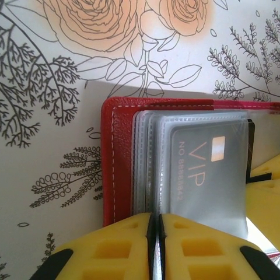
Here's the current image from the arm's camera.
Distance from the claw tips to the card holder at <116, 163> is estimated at 0.031 m.
